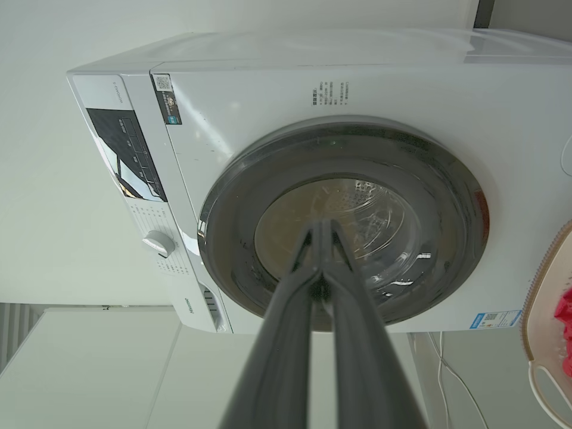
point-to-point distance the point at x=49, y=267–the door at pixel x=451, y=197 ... 67.2 inches
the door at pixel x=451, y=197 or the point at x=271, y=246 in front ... The door at pixel x=451, y=197
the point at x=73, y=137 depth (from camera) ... 41.2 inches
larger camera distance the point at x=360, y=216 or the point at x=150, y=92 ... The point at x=360, y=216
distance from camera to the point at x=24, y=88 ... 37.6 inches
